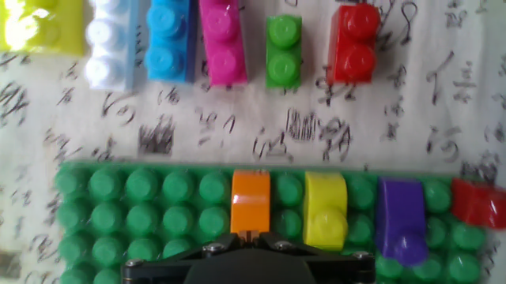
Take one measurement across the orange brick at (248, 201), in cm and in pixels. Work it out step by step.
Physical span ~ 3.2 cm
Opposite edges: (230, 201), (269, 202)
Apparent span = sqrt((269 - 230)**2 + (202 - 201)**2) = 39 px
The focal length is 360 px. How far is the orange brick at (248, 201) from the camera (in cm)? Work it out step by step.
Distance = focal length * physical span / apparent span = 360 * 3.2 / 39 = 29.5 cm
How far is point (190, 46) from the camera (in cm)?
30.8
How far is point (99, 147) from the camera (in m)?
0.341
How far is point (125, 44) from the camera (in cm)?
31.2
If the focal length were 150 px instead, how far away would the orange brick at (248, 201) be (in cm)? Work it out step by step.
Distance = focal length * physical span / apparent span = 150 * 3.2 / 39 = 12.3 cm
